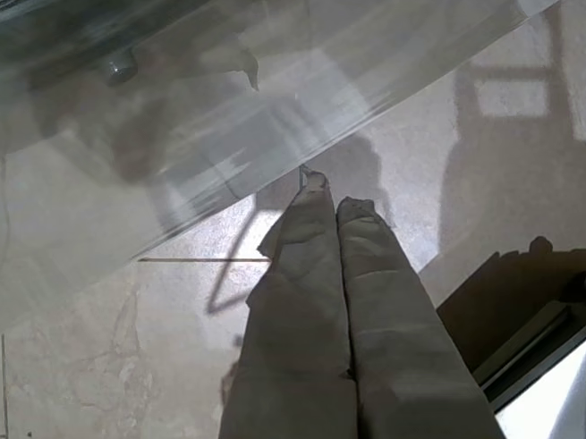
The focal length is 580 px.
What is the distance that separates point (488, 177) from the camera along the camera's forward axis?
2.150 feet

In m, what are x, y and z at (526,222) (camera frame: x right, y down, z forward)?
(0.263, 0.004, 0.658)

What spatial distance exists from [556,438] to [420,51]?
0.42 metres

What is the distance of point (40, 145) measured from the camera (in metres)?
0.64

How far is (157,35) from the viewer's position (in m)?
0.64

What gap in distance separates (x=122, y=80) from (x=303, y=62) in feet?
0.66

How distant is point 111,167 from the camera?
64.2 cm

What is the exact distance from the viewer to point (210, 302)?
65.2 cm

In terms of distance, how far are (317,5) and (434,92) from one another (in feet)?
0.53

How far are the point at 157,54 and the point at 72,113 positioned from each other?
11.3 centimetres

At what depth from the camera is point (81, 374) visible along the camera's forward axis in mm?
651

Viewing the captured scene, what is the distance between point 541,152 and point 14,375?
649mm

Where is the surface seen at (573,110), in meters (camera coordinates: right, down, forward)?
(0.313, -0.121, 0.656)

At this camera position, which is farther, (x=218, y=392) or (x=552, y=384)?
(x=218, y=392)

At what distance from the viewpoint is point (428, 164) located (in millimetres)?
653

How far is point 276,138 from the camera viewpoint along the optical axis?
0.65 metres

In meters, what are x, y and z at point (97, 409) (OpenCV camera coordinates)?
(-0.224, 0.219, 0.652)

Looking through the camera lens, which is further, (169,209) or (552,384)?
(169,209)

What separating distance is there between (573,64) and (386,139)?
22.3 centimetres

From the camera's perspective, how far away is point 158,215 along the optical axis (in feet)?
2.12
